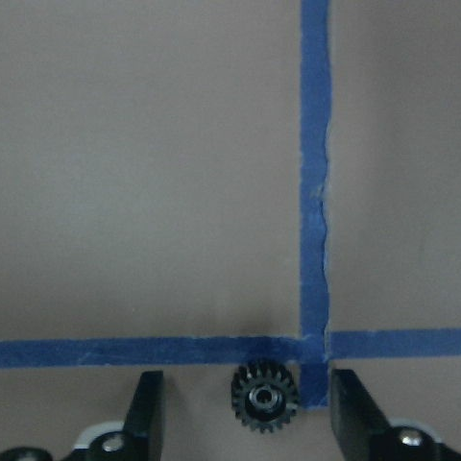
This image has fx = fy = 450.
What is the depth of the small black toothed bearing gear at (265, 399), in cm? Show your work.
Physical span ≈ 2.2 cm
Edges: (265, 360), (265, 429)
Span in the image = 429 - 360 = 69 px
Distance = focal length * physical span / span in the image = 450 * 2.2 / 69 = 14.3 cm
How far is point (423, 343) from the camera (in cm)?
15.1
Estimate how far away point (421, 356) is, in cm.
15.2
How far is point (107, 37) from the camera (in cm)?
14.0
